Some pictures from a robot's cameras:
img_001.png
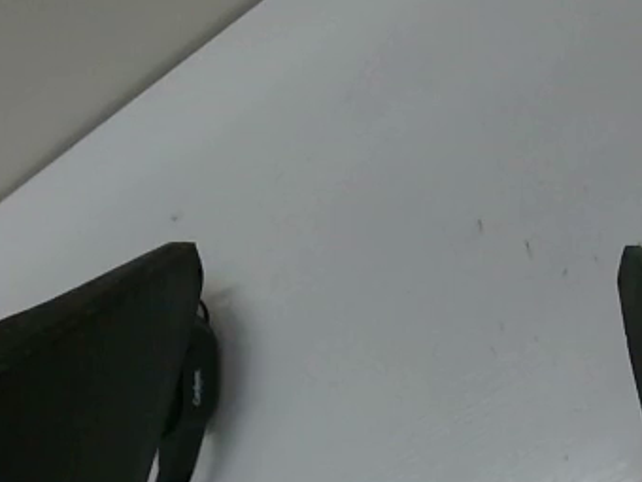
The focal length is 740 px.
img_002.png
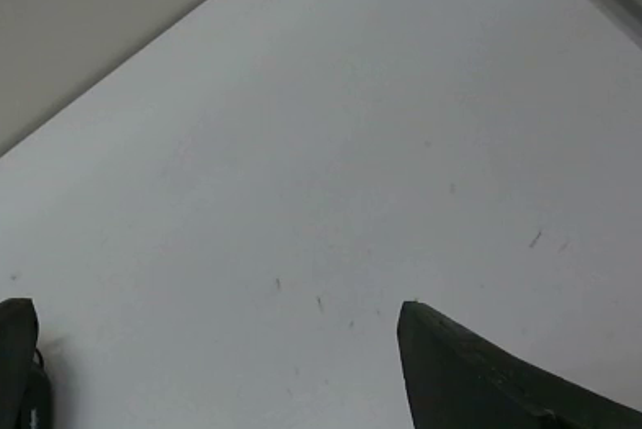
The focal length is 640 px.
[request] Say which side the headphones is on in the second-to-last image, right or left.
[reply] left
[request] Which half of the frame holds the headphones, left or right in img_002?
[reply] left
